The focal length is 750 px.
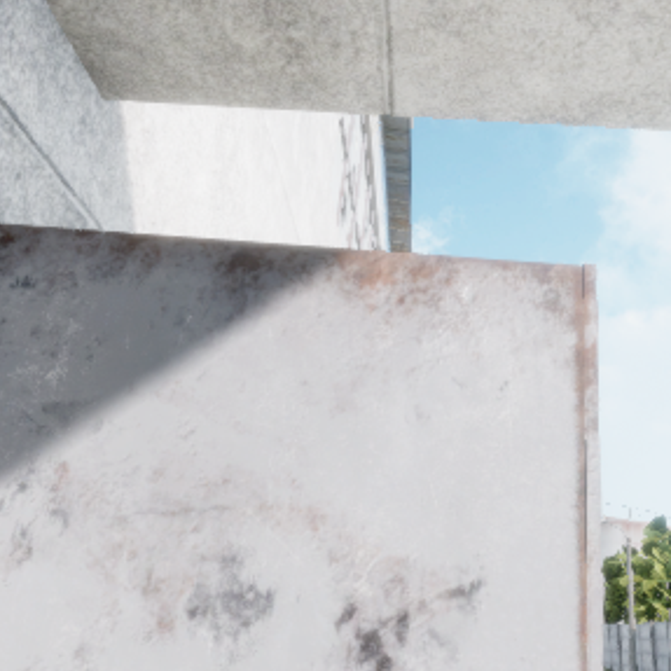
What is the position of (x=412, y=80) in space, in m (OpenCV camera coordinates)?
(0.19, -0.62, 1.75)

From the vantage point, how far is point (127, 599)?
3.54 ft

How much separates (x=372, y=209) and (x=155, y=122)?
324 inches

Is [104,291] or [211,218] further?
[211,218]

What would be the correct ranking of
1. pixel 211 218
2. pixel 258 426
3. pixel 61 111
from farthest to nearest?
1. pixel 211 218
2. pixel 61 111
3. pixel 258 426

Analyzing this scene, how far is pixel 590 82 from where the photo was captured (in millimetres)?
1679

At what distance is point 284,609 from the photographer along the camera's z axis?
3.46ft

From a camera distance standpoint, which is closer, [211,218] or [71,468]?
[71,468]

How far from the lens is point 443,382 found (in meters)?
1.15

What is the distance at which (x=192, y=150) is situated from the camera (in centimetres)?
273

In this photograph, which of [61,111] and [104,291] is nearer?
[104,291]

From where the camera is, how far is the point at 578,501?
3.50 feet

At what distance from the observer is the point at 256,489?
1116 millimetres

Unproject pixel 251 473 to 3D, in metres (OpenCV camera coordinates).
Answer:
(-0.12, 0.20, 1.12)

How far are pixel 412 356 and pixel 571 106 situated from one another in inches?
37.6

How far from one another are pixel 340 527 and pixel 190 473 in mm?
237

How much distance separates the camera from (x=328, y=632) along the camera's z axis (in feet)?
3.41

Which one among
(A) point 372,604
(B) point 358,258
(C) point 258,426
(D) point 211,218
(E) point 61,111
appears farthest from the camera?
(D) point 211,218

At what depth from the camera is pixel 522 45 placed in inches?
62.9

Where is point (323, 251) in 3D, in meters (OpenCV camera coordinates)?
(-0.02, -0.14, 1.24)

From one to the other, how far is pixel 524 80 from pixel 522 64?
0.19 ft

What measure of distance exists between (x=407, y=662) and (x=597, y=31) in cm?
128

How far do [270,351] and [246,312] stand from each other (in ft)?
0.27
